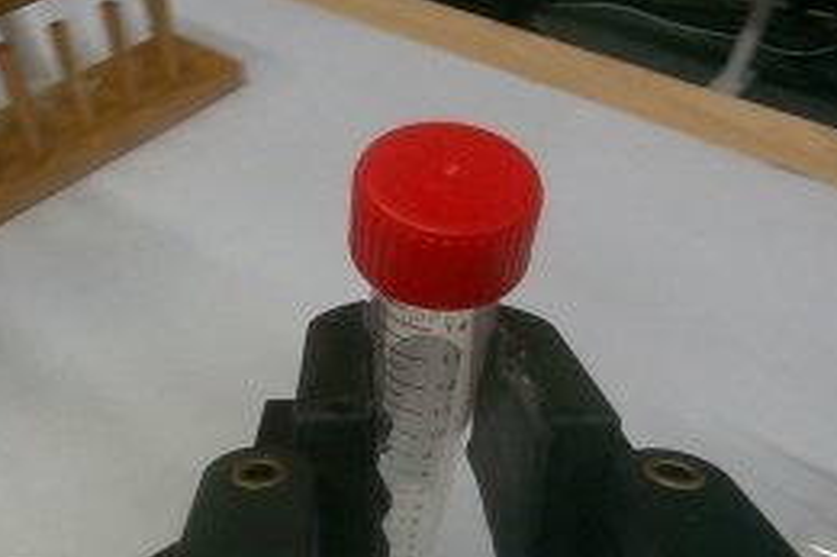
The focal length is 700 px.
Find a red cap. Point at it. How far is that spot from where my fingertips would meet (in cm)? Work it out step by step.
Where the fingertips would meet: pixel (411, 368), depth ≈ 11.2 cm
Red cap: pixel (445, 178), depth ≈ 6.2 cm
Ahead = object depth - fingertip depth = 6.2 - 11.2 = -5.0 cm
Right of the fingertips ≈ -0.1 cm
Down from the fingertips ≈ -2.0 cm
Straight-line distance = sqrt(ahead^2 + right^2 + down^2) = sqrt((-5.0)^2 + (-0.1)^2 + (-2.0)^2) = 5.4 cm
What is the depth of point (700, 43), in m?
1.751
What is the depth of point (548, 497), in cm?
7.5
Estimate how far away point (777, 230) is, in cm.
34.2
